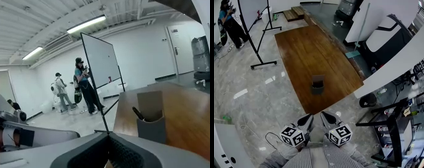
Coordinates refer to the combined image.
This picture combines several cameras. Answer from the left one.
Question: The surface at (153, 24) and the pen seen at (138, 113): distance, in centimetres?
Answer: Estimated: 390.7 centimetres.

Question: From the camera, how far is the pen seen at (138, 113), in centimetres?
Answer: Estimated at 25.0 centimetres.

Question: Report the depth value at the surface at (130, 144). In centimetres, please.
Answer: Looks like 8.7 centimetres.

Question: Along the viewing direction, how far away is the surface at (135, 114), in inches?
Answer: It's roughly 19.6 inches from the lens.

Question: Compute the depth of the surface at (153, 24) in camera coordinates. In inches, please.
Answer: 113.9 inches.

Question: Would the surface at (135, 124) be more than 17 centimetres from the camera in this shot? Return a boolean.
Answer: True

